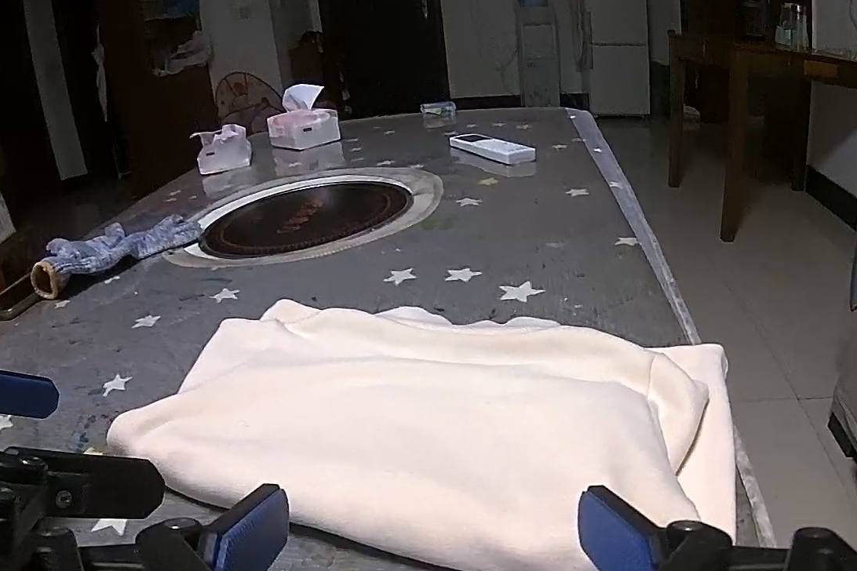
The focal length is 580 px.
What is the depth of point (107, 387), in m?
0.346
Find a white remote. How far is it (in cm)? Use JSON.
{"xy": [504, 151], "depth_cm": 69.6}
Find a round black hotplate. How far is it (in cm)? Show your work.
Location: (295, 219)
Opposite edges: (200, 240), (411, 194)
Size in pixels = sqrt((411 - 200)^2 + (240 - 194)^2) = 216 px
Actual size ≈ 23.7 cm
Distance = focal length * actual size / size in pixels = 580 * 23.7 / 216 = 63.6 cm
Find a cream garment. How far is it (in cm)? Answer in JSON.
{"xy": [413, 434], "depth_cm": 24.3}
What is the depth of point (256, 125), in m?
3.811
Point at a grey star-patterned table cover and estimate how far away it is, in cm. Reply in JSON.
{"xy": [556, 240], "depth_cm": 46.9}
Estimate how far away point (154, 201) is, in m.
0.785
